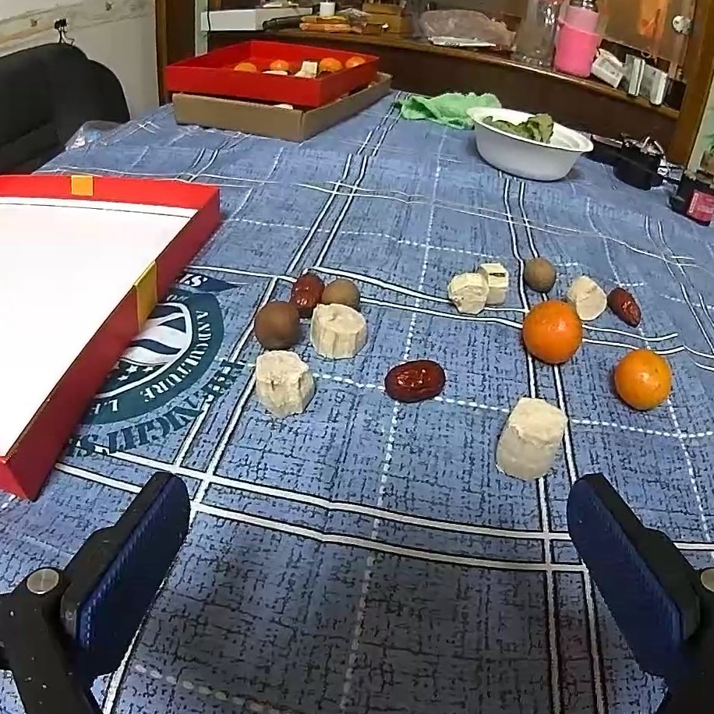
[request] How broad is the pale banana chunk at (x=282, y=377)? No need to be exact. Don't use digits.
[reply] three centimetres
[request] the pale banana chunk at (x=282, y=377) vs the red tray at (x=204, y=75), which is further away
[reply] the red tray
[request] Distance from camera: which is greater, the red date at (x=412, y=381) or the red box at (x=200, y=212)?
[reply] the red box
